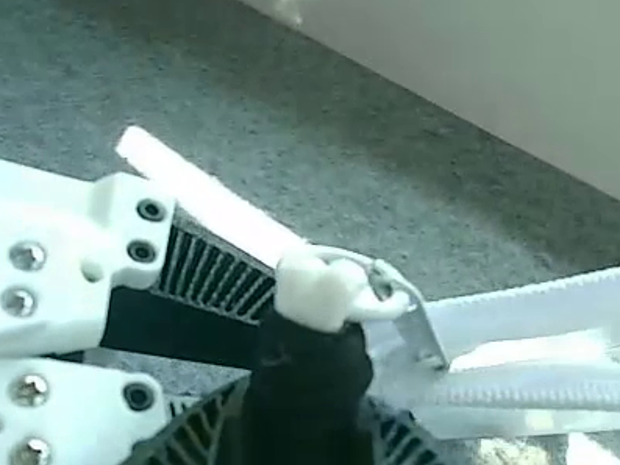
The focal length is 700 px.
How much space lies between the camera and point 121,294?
0.149 meters

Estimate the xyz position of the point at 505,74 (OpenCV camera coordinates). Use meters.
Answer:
(0.150, -0.122, 0.545)

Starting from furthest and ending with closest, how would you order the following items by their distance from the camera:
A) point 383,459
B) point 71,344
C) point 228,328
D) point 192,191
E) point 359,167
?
point 359,167, point 192,191, point 228,328, point 71,344, point 383,459

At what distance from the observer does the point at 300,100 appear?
0.572 metres

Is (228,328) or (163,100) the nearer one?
(228,328)

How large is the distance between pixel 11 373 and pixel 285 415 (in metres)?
0.045

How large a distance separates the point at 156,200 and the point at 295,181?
12.93 inches

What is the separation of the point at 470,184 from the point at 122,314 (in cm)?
39.3

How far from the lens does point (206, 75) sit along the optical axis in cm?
58.4

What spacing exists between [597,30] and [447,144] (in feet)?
0.430

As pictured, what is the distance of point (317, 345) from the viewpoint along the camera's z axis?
0.111 m

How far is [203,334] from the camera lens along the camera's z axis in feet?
0.521

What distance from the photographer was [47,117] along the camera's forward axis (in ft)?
1.629

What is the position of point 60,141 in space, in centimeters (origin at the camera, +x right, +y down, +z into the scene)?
(-16.4, -6.0, 47.7)

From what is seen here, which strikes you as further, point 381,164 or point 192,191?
point 381,164

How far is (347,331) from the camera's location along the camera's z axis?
113mm

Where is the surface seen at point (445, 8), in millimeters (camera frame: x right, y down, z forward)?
(107, -176, 561)

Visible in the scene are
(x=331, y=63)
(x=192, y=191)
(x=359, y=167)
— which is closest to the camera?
(x=192, y=191)

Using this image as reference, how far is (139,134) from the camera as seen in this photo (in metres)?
0.497

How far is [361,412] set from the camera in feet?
0.382

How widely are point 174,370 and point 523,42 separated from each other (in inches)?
14.16

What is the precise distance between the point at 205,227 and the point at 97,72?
20.5 cm

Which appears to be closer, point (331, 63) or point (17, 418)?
point (17, 418)
